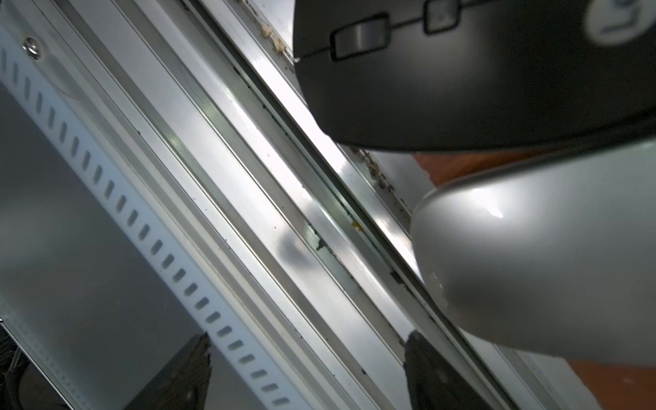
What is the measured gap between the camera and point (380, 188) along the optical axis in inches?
4.40

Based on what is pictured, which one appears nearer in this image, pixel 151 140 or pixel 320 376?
pixel 151 140

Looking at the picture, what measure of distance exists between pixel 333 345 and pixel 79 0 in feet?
0.674

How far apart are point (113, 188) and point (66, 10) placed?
3.39 inches

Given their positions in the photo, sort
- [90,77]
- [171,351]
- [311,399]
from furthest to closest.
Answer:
1. [171,351]
2. [311,399]
3. [90,77]

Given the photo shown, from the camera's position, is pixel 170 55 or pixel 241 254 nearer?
pixel 170 55

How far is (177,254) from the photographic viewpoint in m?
0.154

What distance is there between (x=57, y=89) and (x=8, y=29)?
3.9 cm

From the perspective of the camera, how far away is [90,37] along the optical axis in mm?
121

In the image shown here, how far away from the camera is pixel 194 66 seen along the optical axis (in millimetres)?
114

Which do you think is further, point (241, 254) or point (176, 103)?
point (241, 254)

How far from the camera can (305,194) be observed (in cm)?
12.5

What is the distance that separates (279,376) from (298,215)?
0.098 metres

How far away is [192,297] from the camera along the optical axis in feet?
0.529

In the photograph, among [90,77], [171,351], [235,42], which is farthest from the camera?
[171,351]

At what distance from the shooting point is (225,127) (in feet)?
0.405

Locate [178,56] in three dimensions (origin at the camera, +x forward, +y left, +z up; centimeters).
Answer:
(11.4, 6.8, 6.3)

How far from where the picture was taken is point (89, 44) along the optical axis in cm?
12.2

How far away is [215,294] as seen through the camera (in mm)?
156

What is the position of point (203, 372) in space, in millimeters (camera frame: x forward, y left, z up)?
(89, 43, -54)

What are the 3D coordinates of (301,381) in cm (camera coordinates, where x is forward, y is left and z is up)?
(15.7, 1.6, -9.7)

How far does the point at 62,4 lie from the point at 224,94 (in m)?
0.095

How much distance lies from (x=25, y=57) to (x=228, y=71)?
12.9cm
